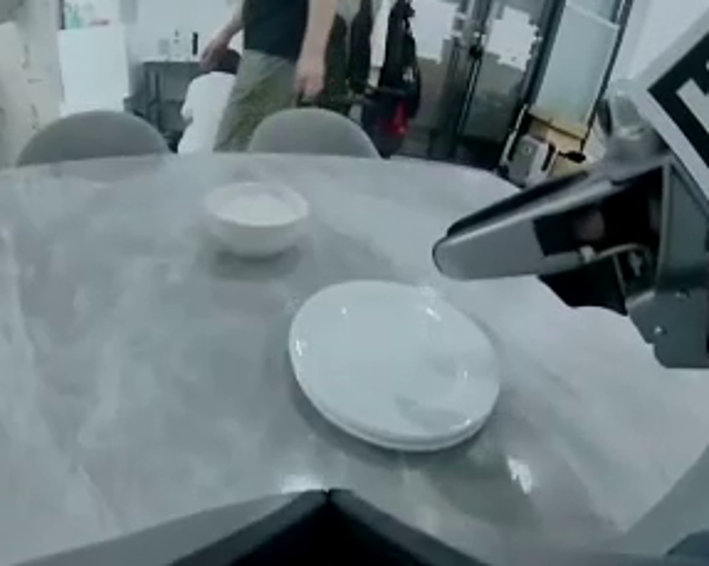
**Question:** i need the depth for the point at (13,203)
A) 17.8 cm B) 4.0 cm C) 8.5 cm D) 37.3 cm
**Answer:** D)

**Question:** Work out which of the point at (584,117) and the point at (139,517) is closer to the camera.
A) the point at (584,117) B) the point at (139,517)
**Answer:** B)

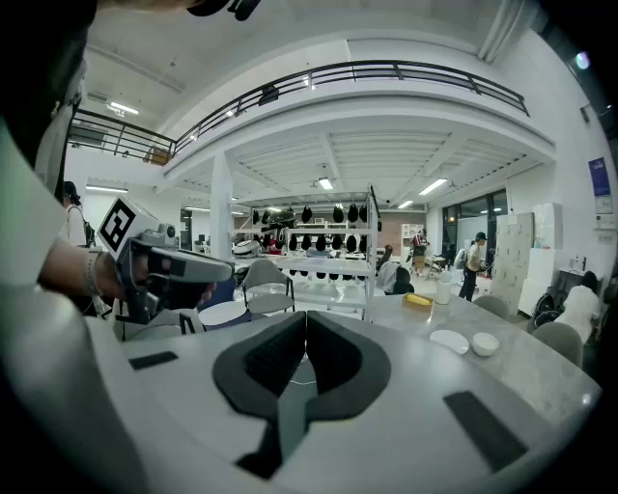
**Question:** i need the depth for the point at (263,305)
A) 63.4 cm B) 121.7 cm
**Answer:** B)

